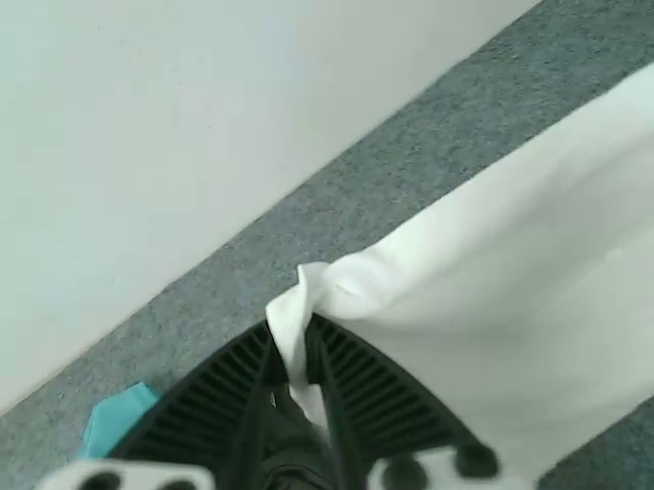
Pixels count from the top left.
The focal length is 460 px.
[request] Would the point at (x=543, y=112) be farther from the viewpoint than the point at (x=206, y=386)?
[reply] yes
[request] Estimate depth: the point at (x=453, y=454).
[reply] about 0.075 m
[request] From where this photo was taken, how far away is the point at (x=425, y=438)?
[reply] about 0.084 m
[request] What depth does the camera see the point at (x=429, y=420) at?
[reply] about 0.088 m
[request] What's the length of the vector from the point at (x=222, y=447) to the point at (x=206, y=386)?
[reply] about 0.018 m
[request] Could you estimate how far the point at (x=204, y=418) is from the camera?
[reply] about 0.091 m
